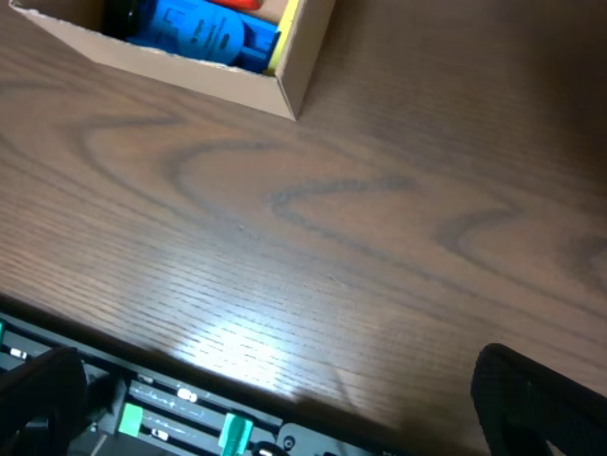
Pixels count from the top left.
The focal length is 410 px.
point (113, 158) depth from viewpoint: 350 millimetres
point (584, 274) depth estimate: 323 millimetres
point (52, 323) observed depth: 356 millimetres
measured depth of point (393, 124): 333 millimetres
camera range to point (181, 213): 346 millimetres
